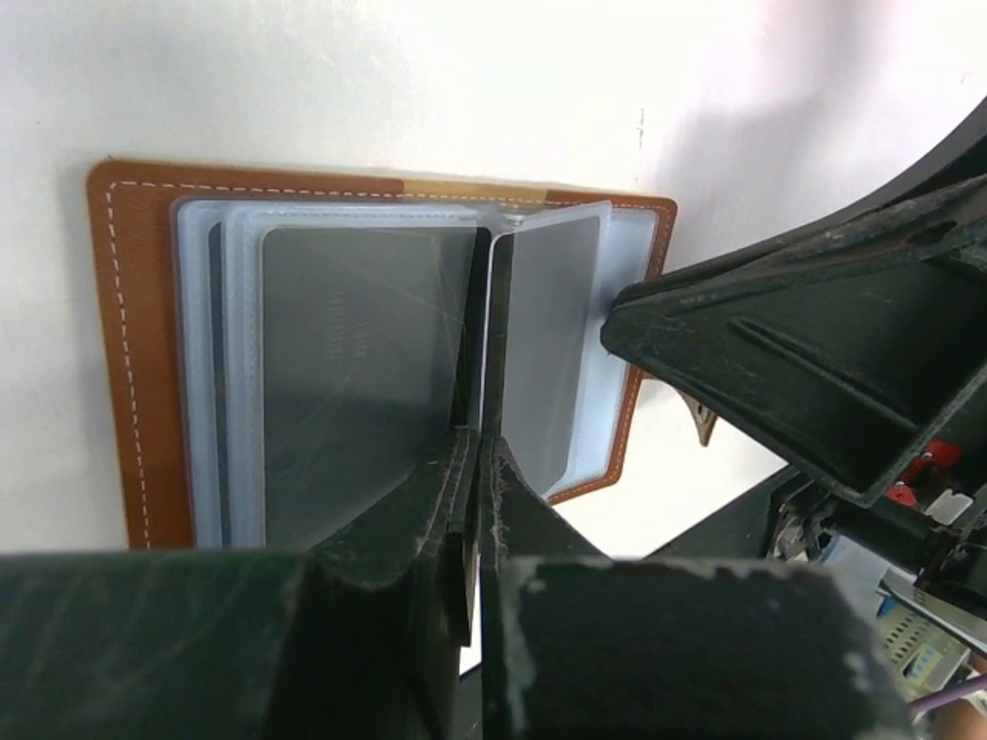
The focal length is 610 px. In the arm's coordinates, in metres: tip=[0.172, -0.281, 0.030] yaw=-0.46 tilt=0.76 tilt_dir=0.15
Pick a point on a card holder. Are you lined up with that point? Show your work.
Card holder: at (134, 196)
Where the gripper would land if it went straight down: (459, 424)
Error right in the picture ≈ -0.058 m
Error up in the picture ≈ 0.064 m
Picture right, in the arm's axes = (cos(yaw), sin(yaw)) = (cos(-0.46), sin(-0.46)) = (0.896, -0.444)
Picture up, in the arm's axes = (-sin(yaw), cos(yaw)) = (0.444, 0.896)
Move = error right × picture right + error up × picture up = -0.058 × (0.896, -0.444) + 0.064 × (0.444, 0.896) = (-0.024, 0.083) m
Target = tip + move = (0.172, -0.281) + (-0.024, 0.083) = (0.148, -0.198) m
Length of the move = √((-0.024)² + 0.083²) = 0.086 m
Lined up (within 0.02 m)? 0.086 ≥ 0.02, so no
